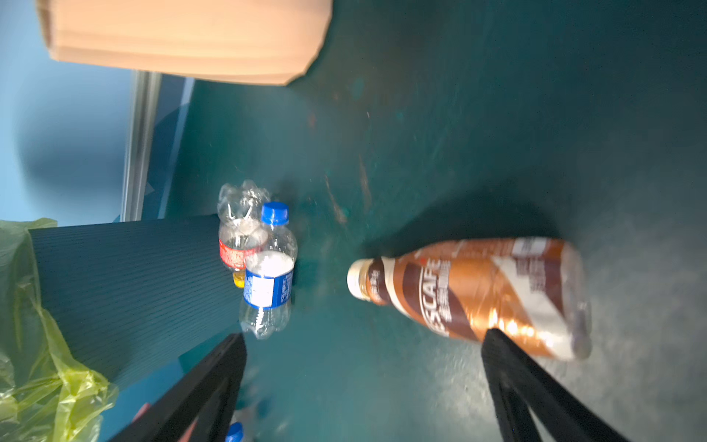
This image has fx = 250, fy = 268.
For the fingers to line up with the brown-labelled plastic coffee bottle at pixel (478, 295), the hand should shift 2.6 inches to the right.
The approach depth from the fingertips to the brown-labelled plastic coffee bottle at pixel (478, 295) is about 1.4 inches.
